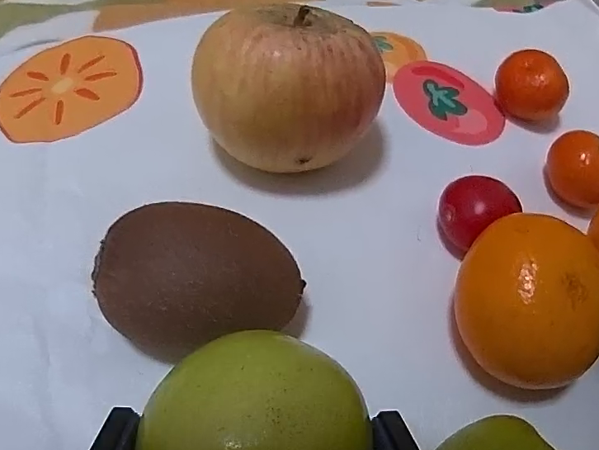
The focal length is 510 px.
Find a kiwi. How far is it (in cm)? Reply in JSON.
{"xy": [184, 275], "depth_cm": 14.3}
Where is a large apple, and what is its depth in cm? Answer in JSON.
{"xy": [285, 81], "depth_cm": 15.4}
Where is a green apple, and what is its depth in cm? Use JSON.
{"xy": [252, 442], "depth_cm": 9.2}
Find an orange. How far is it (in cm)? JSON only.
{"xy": [532, 301], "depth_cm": 13.2}
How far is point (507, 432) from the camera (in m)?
0.118
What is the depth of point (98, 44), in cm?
25.0
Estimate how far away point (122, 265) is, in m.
0.146
